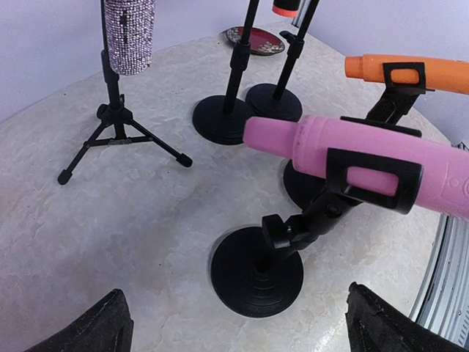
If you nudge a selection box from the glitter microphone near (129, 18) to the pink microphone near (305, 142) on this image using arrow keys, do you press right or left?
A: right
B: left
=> A: right
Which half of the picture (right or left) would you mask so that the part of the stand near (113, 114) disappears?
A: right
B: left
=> B: left
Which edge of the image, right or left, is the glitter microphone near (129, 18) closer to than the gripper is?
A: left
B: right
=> A: left
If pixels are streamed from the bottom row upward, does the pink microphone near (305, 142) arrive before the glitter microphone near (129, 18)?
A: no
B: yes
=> B: yes
